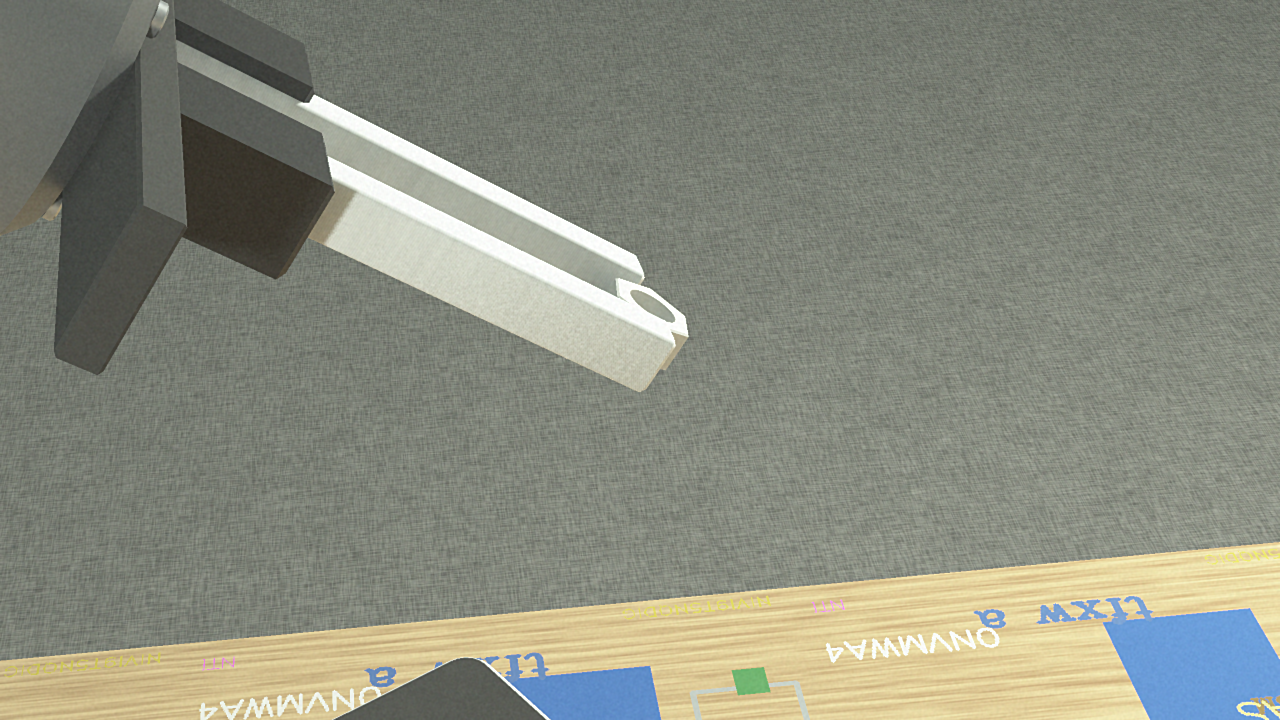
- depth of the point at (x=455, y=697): 0.737 m
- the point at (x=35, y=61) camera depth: 0.259 m
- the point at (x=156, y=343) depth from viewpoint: 2.159 m
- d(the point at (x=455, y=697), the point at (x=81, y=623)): 1.133 m
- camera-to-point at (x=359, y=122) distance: 0.314 m
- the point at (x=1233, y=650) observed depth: 0.766 m
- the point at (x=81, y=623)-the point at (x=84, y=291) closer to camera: the point at (x=84, y=291)
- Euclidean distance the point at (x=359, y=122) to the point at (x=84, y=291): 0.085 m
